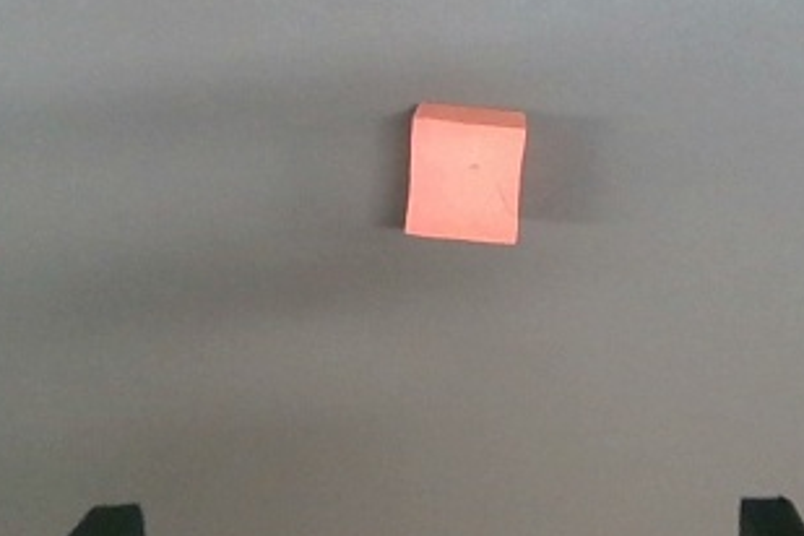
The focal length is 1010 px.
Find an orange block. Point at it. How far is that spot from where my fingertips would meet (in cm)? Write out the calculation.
Where the fingertips would meet: at (445, 516), depth ≈ 16.4 cm
Orange block: at (467, 147), depth ≈ 52.0 cm
Forward = object depth − fingertip depth = 52.0 − 16.4 = 35.6 cm
Right of the fingertips ≈ -1.2 cm
Down from the fingertips ≈ -6.1 cm
Total distance = √(forward² + right² + down²) = √(35.6² + (-1.2)² + (-6.1)²) = 36.1 cm
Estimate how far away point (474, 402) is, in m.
0.604
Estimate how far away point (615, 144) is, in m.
0.578
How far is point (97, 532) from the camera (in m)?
0.138
